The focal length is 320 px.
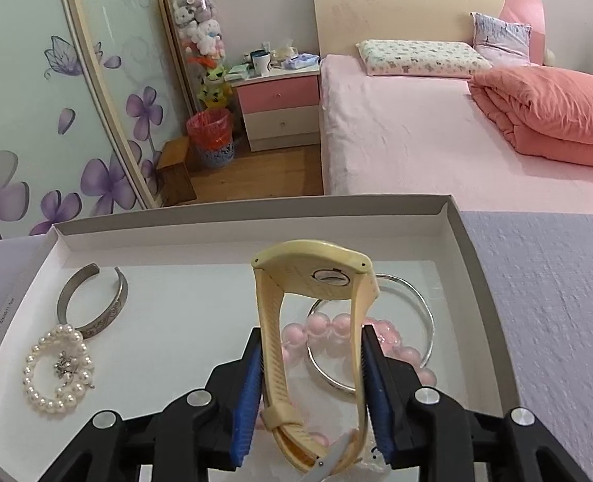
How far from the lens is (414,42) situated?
1.469 metres

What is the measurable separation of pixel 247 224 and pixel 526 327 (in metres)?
0.190

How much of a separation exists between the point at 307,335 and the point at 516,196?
0.773 m

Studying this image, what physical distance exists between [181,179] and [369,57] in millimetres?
1107

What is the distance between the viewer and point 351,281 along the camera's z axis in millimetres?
119

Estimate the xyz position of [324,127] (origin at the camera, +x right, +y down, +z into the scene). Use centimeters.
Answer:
(10.2, -43.1, 117.8)

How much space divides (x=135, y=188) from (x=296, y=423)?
1.561 metres

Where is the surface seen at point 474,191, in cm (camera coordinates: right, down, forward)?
(43.4, -12.6, 70.7)

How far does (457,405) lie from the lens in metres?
0.065

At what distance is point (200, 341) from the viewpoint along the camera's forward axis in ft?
0.573

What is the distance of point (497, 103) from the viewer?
94.9 cm

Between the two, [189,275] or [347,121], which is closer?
[189,275]

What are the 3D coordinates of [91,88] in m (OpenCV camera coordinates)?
(-0.860, -0.642, 1.044)

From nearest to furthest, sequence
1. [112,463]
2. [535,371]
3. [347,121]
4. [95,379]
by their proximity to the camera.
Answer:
[112,463] → [535,371] → [95,379] → [347,121]

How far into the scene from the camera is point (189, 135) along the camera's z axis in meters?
1.696

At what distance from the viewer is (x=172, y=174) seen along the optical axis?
1.523 metres

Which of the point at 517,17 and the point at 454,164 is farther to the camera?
the point at 517,17

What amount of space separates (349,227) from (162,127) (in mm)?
1761

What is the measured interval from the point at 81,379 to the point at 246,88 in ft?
5.601

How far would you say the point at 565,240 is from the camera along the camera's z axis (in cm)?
18.8

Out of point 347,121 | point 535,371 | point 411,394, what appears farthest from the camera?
point 347,121

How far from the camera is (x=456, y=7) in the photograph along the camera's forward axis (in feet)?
4.449

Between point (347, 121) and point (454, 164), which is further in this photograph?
point (347, 121)
